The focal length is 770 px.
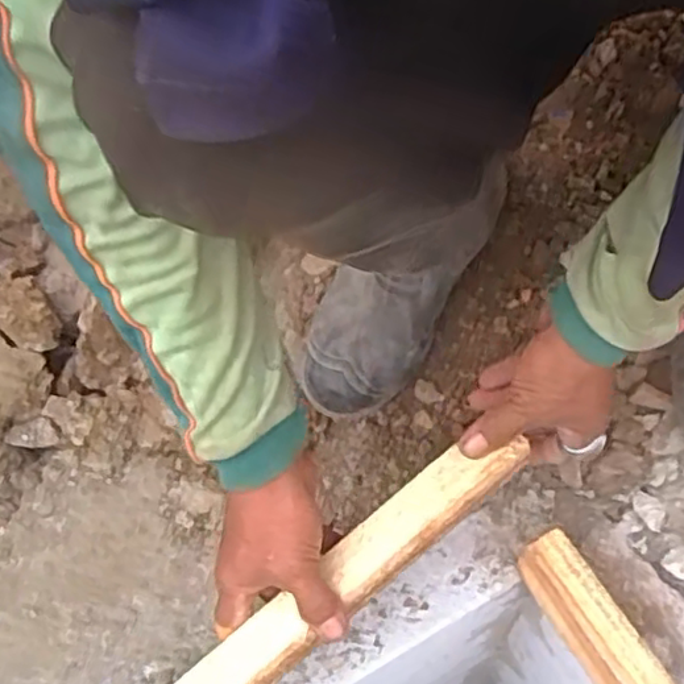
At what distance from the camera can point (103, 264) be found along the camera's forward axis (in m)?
0.422

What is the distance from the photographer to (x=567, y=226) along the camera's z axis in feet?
2.253

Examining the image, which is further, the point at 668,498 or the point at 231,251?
the point at 668,498

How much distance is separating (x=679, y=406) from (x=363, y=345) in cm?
26.7

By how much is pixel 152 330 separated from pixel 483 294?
34.7 cm

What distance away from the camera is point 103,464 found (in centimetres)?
69.7

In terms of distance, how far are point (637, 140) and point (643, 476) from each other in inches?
11.87

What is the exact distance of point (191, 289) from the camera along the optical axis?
1.409ft

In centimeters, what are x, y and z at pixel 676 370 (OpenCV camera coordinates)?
(27.5, 2.6, 61.0)

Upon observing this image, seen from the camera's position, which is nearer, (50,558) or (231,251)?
(231,251)

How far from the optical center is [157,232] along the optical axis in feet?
1.368

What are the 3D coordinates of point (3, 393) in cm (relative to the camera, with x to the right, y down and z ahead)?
(-29.3, 5.1, 70.2)

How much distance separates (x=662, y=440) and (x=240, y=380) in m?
0.392

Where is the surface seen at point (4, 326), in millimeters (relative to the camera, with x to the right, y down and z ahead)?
(-281, -7, 686)

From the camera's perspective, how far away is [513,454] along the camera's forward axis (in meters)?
0.516

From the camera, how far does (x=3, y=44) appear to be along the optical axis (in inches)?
14.29

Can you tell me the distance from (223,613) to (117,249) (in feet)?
0.826

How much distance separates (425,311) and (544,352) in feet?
0.627

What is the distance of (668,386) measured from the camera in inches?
25.20

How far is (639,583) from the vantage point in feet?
1.933
